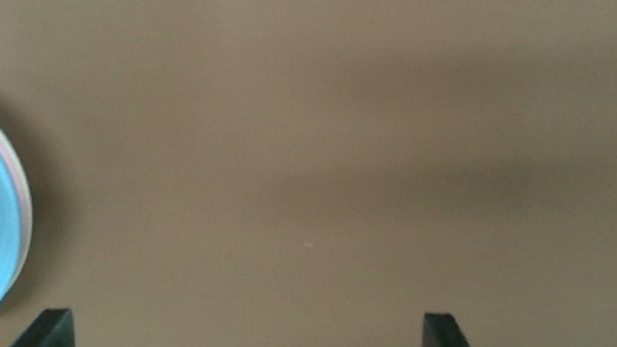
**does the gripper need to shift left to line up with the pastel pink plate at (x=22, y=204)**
yep

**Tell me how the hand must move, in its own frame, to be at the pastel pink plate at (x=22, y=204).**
left 170 mm, down 29 mm, forward 234 mm

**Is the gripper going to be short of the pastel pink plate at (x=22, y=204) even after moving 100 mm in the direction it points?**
yep

